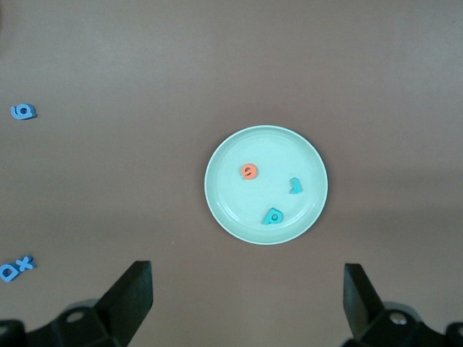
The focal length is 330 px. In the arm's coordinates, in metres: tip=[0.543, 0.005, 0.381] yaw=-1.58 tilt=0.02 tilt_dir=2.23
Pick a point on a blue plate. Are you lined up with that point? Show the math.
Blue plate: at (269, 208)
Going straight down, the gripper lands at: (267, 158)
Offset right in the picture ≈ 0.002 m
Offset up in the picture ≈ -0.087 m
Picture right, in the arm's axes = (cos(yaw), sin(yaw)) = (cos(-1.58), sin(-1.58)) = (-0.009, -1.000)
Picture up, in the arm's axes = (-sin(yaw), cos(yaw)) = (1.000, -0.009)
Move = offset right × picture right + offset up × picture up = 0.002 × (-0.009, -1.000) + (-0.087) × (1.000, -0.009) = (-0.087, -0.001) m
Goal = tip + move = (0.543, 0.005) + (-0.087, -0.001) = (0.456, 0.004) m
Length of the move = √((-0.087)² + (-0.001)²) = 0.087 m
Lined up (within 0.02 m)? 0.087 ≥ 0.02, so no
